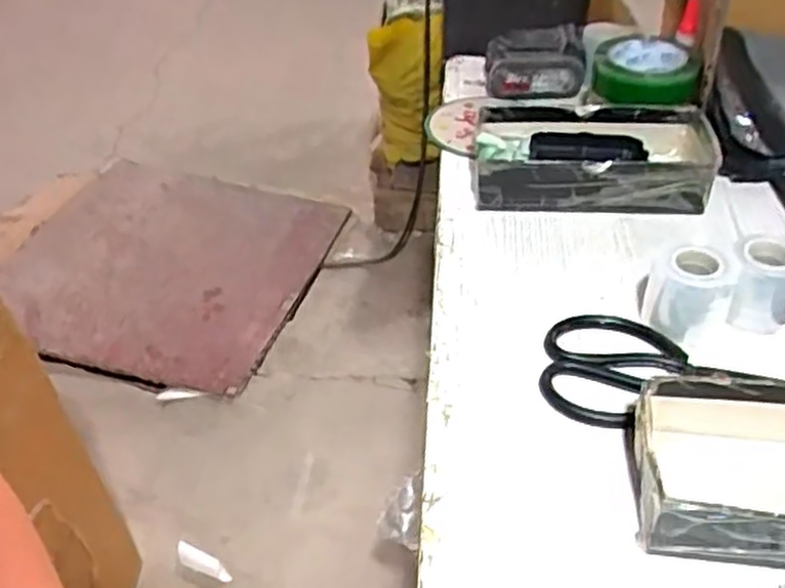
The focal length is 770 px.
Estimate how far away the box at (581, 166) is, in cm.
79.0
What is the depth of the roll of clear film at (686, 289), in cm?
61.2
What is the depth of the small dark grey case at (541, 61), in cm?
96.1
